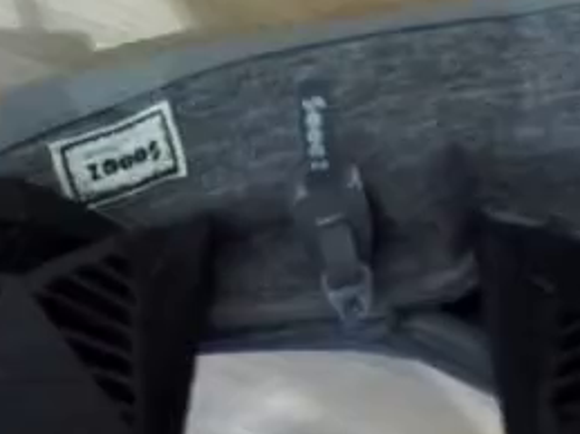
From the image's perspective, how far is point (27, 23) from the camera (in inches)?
9.69

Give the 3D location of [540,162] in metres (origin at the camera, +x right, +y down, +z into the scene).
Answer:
(0.064, -0.014, 0.204)

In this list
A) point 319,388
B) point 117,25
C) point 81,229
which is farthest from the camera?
point 319,388

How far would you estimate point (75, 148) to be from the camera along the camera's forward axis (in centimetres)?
22.1

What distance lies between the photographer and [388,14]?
0.691 feet

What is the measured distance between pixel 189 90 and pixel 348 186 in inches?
2.00

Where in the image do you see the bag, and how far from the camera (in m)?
[554, 97], 0.194 m

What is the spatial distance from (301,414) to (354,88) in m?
0.165

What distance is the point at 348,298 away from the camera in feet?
0.634

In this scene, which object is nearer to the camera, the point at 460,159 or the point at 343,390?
the point at 460,159

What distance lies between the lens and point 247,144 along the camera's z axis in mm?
209

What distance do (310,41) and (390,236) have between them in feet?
0.178

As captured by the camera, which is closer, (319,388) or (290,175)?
(290,175)

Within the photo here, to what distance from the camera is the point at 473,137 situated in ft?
0.647

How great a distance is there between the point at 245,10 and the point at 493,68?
8.0 cm

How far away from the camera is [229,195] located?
0.211m

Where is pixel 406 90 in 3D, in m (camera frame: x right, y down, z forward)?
(0.029, -0.031, 0.199)

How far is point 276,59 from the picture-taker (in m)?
0.209
